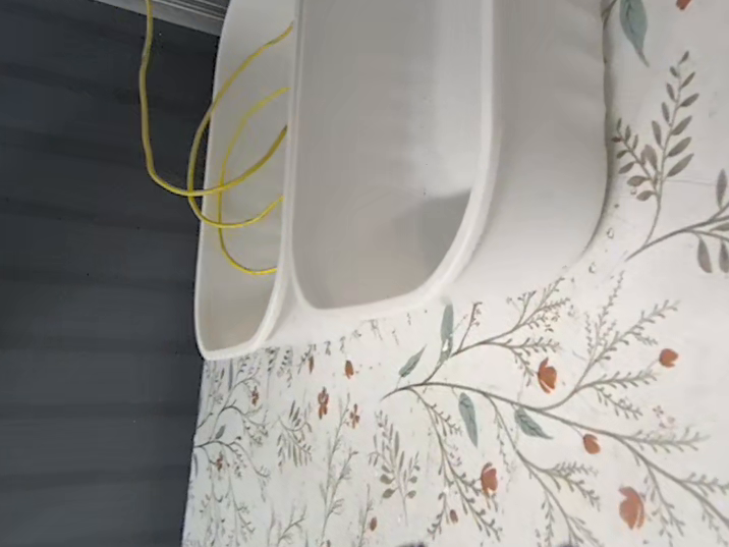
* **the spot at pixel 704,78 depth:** 20.0 cm
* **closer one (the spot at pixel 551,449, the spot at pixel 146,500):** the spot at pixel 551,449
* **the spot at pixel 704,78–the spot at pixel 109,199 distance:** 63.3 cm
